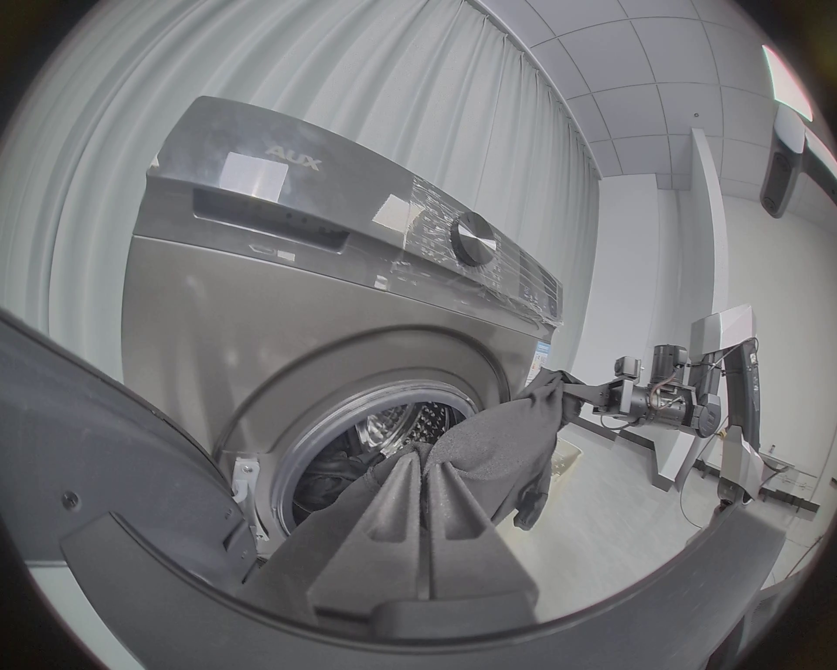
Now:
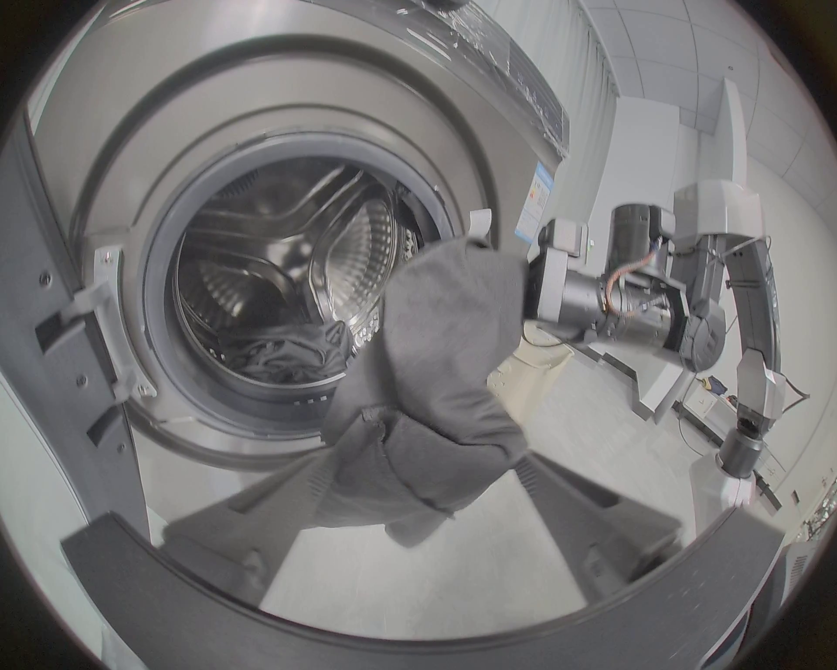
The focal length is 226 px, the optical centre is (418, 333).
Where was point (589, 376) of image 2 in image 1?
[606, 458]
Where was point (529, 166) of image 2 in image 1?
[532, 349]
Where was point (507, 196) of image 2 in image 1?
[514, 379]
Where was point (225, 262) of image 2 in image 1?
hidden
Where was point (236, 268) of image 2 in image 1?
hidden
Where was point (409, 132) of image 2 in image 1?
[449, 370]
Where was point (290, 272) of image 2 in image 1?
hidden
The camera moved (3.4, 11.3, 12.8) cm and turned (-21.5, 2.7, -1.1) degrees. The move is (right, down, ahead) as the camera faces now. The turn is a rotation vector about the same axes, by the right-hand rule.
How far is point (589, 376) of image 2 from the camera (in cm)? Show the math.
Match in image 1: (606, 458)
Lens distortion: too large to triangulate
Depth by eye: about 152.9 cm
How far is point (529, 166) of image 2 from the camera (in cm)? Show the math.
Match in image 1: (532, 349)
Lens distortion: too large to triangulate
Depth by eye: about 23.7 cm
